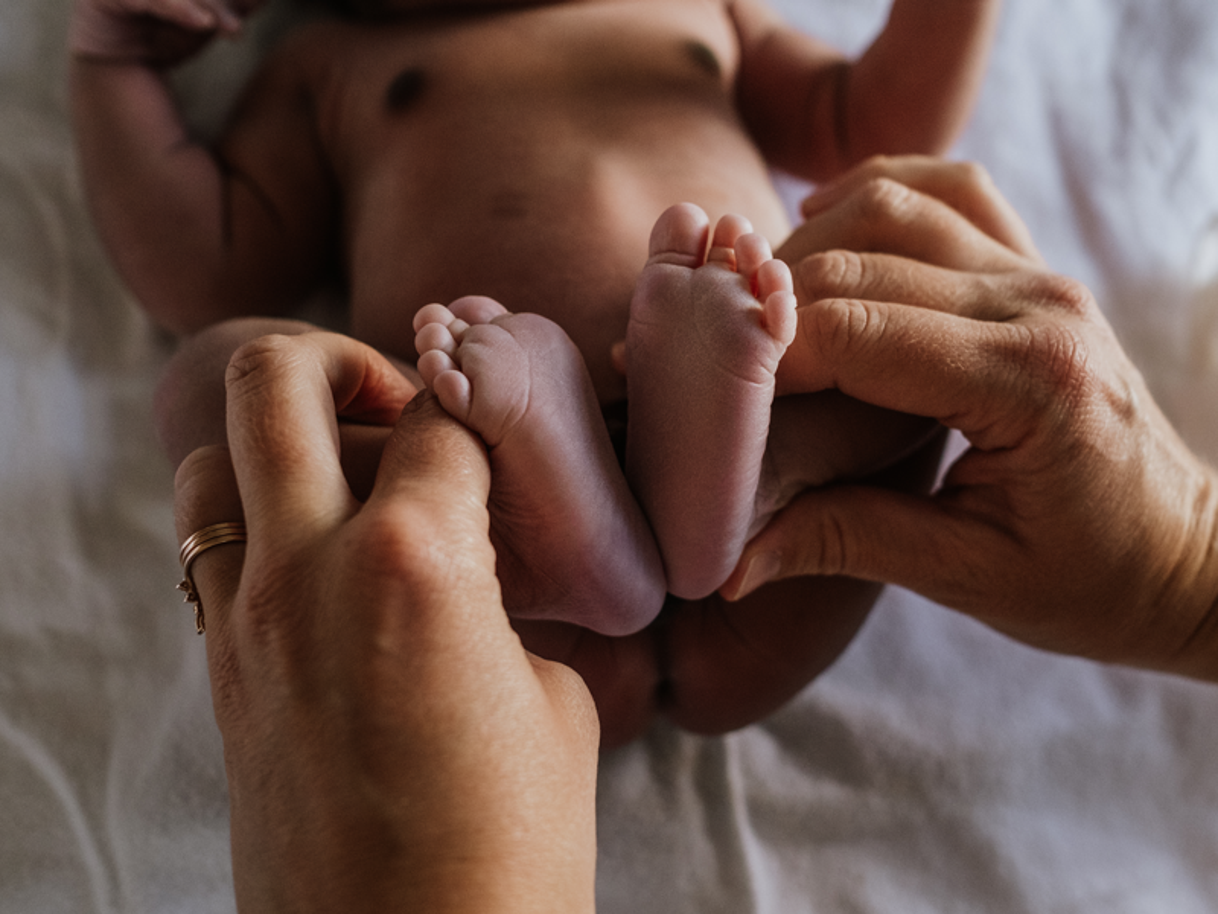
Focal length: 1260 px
pixel x=728, y=340 depth estimate (cm): 21.7
closer to camera (pixel x=14, y=680 vs the gold ring at x=197, y=552): gold ring at x=197, y=552
pixel x=953, y=514 camera distance (cm): 25.4
camera range to pixel x=1066, y=303 (cm): 25.2
the gold ring at x=197, y=552 distance from pixel x=14, y=680 (cm): 11.5
